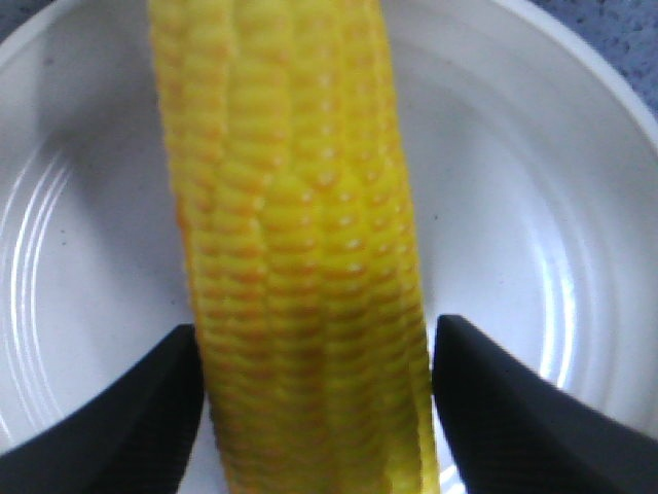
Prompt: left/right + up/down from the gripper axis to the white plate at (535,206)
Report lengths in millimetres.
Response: 50 millimetres right, 34 millimetres up

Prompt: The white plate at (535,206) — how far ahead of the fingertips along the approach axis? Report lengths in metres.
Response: about 0.009 metres

